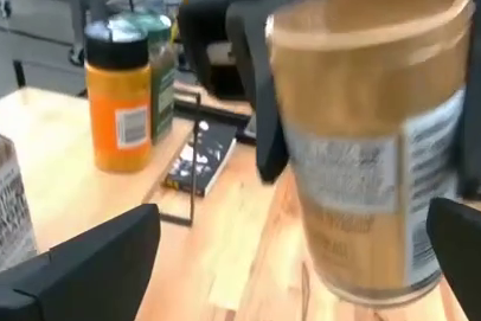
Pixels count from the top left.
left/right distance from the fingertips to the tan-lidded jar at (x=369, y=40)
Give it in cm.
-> Right by 1.8 centimeters.
